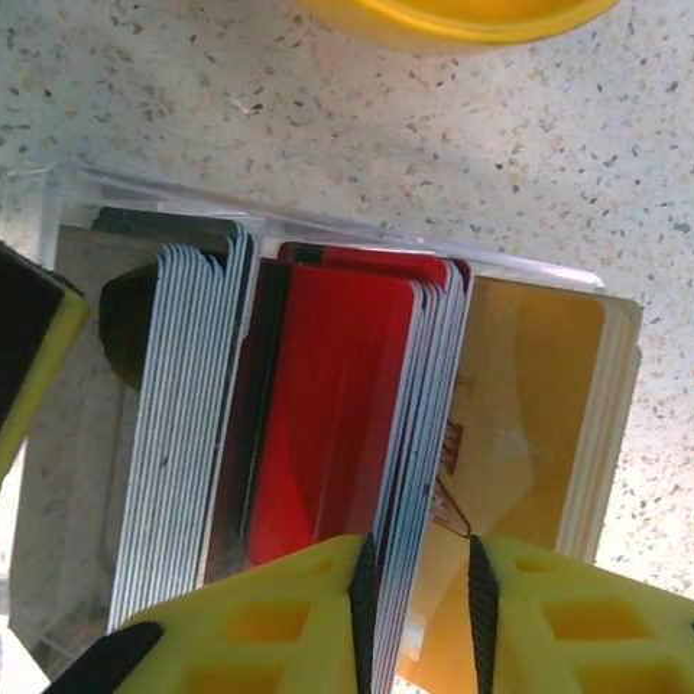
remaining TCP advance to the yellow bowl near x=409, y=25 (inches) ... 1.7
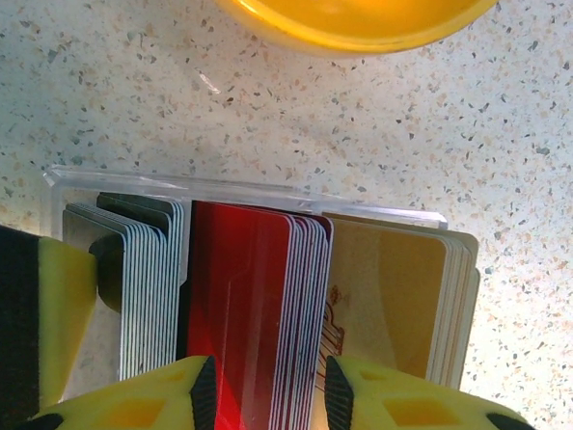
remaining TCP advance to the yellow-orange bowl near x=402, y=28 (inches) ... 1.8
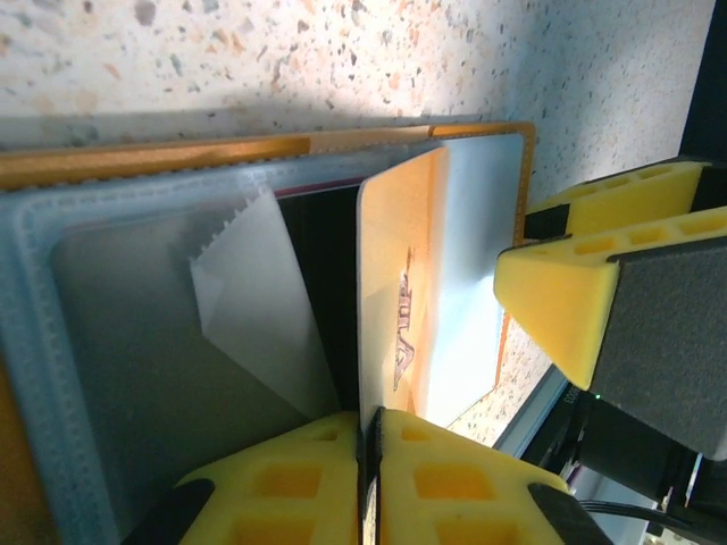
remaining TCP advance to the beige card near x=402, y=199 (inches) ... 0.8
